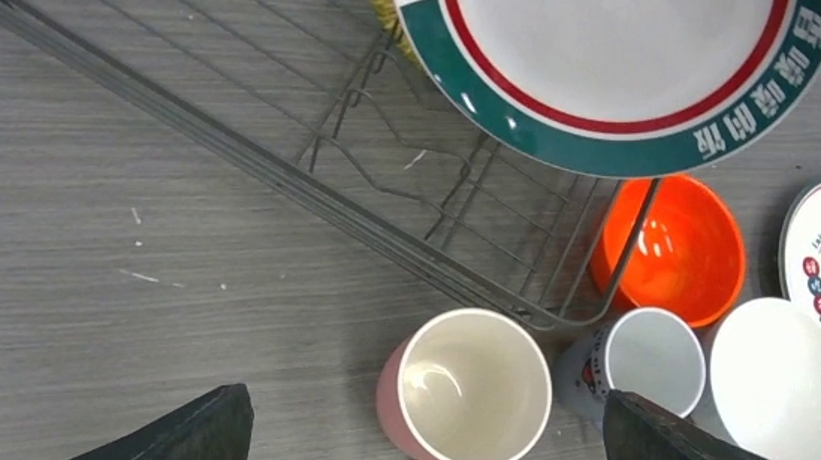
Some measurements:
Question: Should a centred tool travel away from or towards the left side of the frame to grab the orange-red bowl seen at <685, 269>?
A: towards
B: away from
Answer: B

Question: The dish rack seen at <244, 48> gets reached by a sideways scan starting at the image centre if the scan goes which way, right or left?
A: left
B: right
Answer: A

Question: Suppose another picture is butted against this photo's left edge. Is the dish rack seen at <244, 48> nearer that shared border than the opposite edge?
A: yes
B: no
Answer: A

